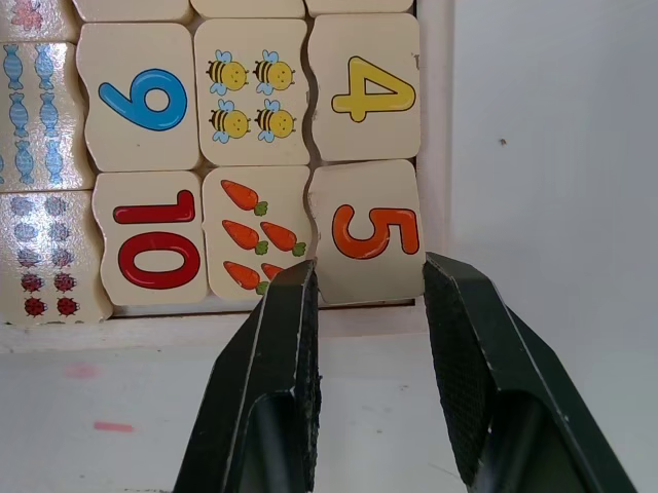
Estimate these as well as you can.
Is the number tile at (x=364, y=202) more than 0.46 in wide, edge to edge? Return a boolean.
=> True
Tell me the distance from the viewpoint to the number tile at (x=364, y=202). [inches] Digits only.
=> 4.0
